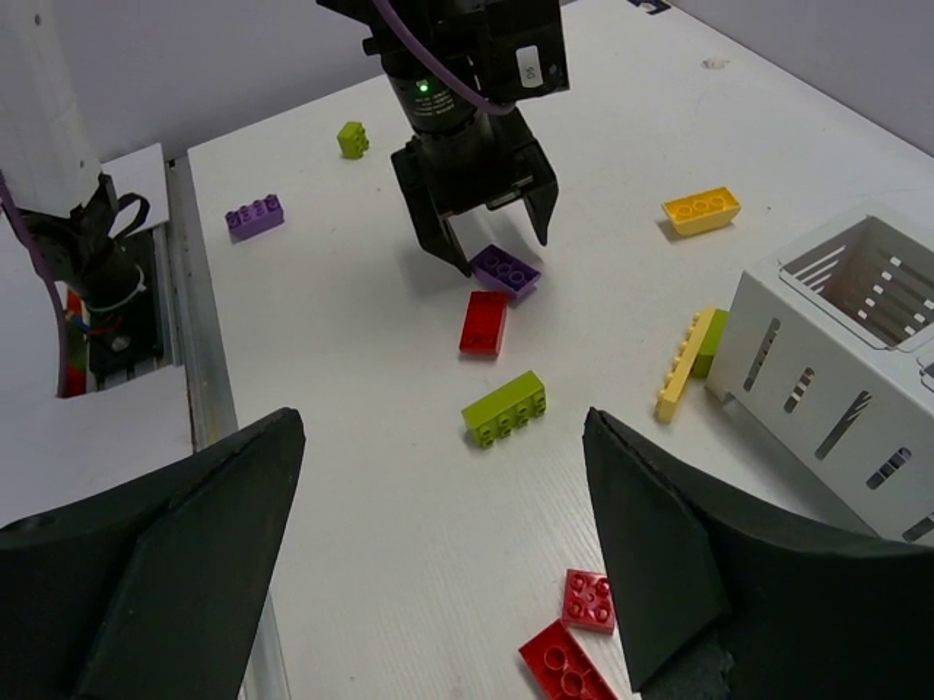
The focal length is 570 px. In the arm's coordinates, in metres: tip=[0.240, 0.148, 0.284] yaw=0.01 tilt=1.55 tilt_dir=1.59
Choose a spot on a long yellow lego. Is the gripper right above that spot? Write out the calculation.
Long yellow lego: at (682, 365)
Spot straight below the gripper: (516, 643)
Error right in the image ~ 0.134 m
Error up in the image ~ 0.179 m
Image right, in the arm's axes = (cos(yaw), sin(yaw)) = (cos(0.01), sin(0.01)) = (1.000, 0.010)
Image up, in the arm's axes = (-sin(yaw), cos(yaw)) = (-0.010, 1.000)
Move = error right * image right + error up * image up = 0.134 * (1.000, 0.010) + 0.179 * (-0.010, 1.000) = (0.132, 0.180) m
Goal = tip + move = (0.240, 0.148) + (0.132, 0.180) = (0.372, 0.328) m
Length of the move = sqrt(0.132**2 + 0.180**2) = 0.223 m
Lined up (within 0.02 m)? 0.223 >= 0.02, so no
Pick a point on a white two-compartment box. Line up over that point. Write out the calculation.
White two-compartment box: at (839, 358)
Spot straight below the gripper: (516, 643)
Error right in the image ~ 0.190 m
Error up in the image ~ 0.111 m
Image right, in the arm's axes = (cos(yaw), sin(yaw)) = (cos(0.01), sin(0.01)) = (1.000, 0.010)
Image up, in the arm's axes = (-sin(yaw), cos(yaw)) = (-0.010, 1.000)
Move = error right * image right + error up * image up = 0.190 * (1.000, 0.010) + 0.111 * (-0.010, 1.000) = (0.189, 0.113) m
Goal = tip + move = (0.240, 0.148) + (0.189, 0.113) = (0.429, 0.261) m
Length of the move = sqrt(0.189**2 + 0.113**2) = 0.220 m
Lined up to begin with (within 0.02 m)? 0.220 >= 0.02, so no
